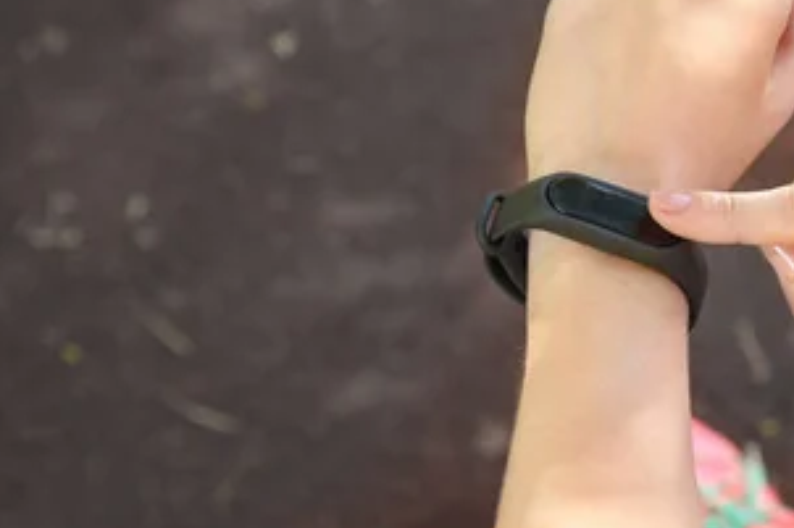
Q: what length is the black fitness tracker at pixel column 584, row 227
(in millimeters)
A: about 70mm
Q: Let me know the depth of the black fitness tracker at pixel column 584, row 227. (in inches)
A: about 29in
